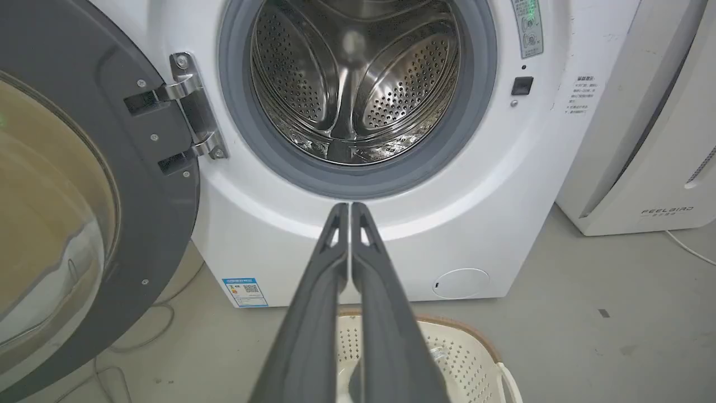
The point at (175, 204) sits 34.6 centimeters from the camera.
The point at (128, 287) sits 33.9 centimeters from the camera.
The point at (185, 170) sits 34.0 centimeters from the camera.
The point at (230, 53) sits 31.7 centimeters from the camera.
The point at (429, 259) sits 51.4 centimeters from the camera.
